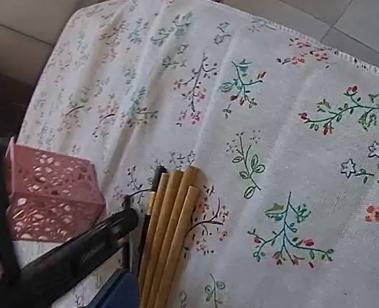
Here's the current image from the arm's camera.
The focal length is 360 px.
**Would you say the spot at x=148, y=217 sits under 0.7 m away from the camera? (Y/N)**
Y

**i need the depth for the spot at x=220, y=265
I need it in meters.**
0.236 m

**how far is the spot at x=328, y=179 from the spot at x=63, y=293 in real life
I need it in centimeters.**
17.1 cm

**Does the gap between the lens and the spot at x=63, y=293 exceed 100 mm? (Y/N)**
Y

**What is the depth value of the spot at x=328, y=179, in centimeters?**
18.8 cm

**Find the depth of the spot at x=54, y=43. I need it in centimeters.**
128.1 cm

